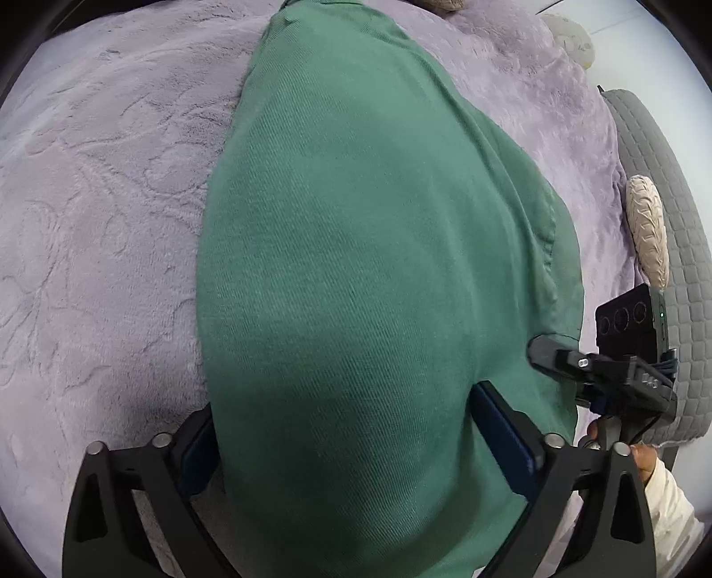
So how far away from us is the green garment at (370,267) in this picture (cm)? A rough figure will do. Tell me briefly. 8cm from the camera.
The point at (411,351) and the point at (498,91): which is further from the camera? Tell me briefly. I think the point at (498,91).
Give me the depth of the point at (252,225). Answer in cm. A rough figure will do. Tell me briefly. About 8cm.
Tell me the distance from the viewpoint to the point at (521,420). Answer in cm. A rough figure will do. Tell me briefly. Close to 8cm.
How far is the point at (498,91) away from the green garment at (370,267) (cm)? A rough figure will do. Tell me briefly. ~48cm
